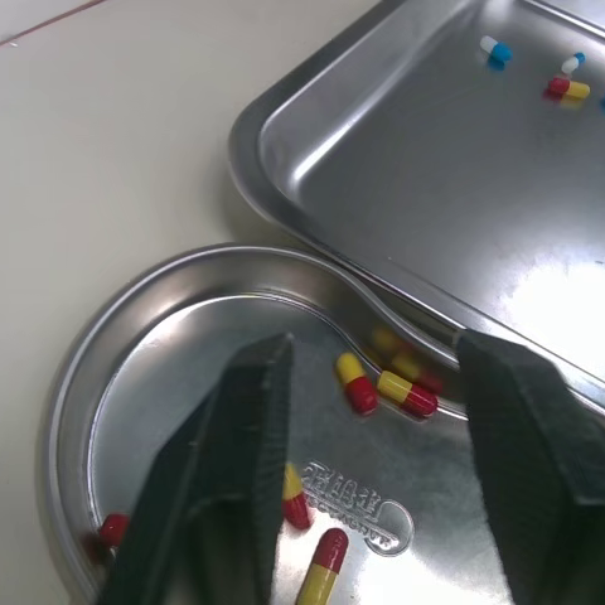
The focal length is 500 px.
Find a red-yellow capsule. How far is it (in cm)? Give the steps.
Pixel: (361, 393)
Edge pixels: (340, 357), (371, 411)
Apparent span = √((371 − 340)² + (411 − 357)²) = 62 px
True span ≈ 2.0 cm
Distance from the camera = focal length × true span / apparent span = 500 × 2.0 / 62 = 16.1 cm
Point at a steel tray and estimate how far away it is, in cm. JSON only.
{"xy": [565, 230], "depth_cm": 21.9}
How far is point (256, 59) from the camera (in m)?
0.24
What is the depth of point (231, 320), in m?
0.17
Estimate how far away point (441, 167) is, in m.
0.23
